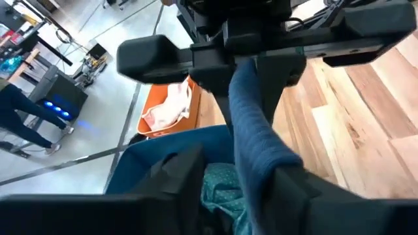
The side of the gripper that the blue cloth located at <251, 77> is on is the right.
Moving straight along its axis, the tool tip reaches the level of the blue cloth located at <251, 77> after 37 mm.
